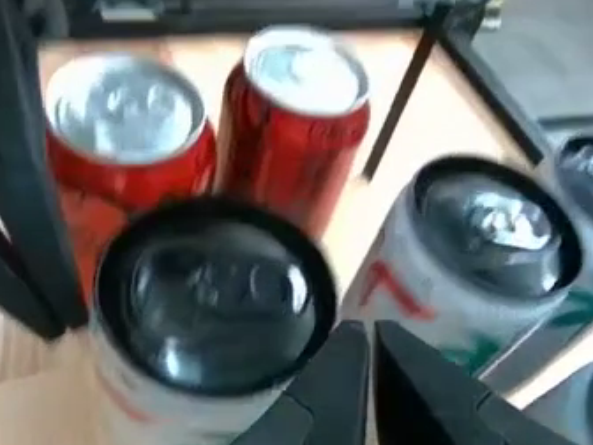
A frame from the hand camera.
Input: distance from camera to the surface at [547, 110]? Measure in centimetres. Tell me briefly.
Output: Approximately 209.4 cm.
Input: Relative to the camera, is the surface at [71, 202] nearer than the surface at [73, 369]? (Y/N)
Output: Y
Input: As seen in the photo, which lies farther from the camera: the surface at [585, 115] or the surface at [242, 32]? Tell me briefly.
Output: It's the surface at [585, 115].
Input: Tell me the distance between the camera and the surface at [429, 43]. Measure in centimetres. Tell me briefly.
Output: Close to 31.2 cm.
